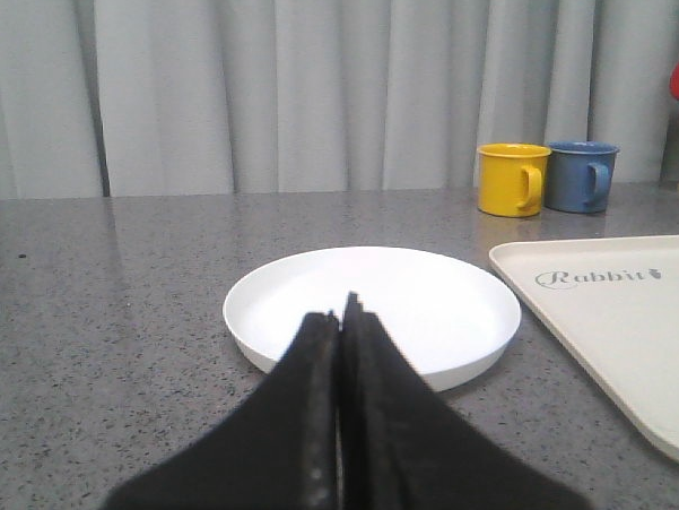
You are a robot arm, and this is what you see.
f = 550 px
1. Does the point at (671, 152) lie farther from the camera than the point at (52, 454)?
yep
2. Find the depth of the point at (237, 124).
0.688 m
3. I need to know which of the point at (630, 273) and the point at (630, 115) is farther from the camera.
the point at (630, 115)
